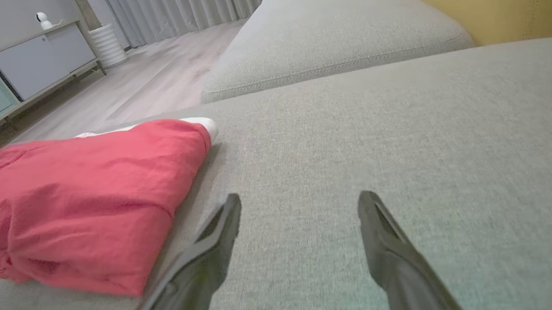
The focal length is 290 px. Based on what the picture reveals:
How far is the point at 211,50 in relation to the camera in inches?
99.95

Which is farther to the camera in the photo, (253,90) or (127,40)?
(127,40)

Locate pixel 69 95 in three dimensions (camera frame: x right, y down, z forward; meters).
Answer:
(-1.729, -0.495, 2.581)

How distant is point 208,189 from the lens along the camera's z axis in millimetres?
230

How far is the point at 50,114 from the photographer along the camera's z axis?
2.22 meters

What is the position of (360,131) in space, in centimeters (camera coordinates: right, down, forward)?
(7.0, -1.9, 24.1)

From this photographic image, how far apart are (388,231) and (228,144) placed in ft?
0.70

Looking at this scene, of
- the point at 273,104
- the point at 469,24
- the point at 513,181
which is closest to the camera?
the point at 513,181

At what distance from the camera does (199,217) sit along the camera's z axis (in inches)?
8.13

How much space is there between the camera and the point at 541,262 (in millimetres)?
123

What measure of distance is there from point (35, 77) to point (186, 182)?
2.61 metres

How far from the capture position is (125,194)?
7.31 inches

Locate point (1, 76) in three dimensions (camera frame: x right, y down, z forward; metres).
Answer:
(-1.745, -0.502, 1.946)

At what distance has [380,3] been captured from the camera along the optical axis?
0.71m

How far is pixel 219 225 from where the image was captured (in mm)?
89

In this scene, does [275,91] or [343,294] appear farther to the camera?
[275,91]

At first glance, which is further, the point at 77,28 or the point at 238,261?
the point at 77,28

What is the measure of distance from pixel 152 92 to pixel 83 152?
1882 millimetres

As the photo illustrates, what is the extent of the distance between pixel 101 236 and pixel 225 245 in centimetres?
12.2

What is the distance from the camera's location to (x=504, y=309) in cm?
11.4

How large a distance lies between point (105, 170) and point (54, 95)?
3.15 metres

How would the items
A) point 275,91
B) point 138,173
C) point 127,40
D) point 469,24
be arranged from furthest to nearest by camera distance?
point 127,40
point 469,24
point 275,91
point 138,173

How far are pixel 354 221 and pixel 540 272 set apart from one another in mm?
91
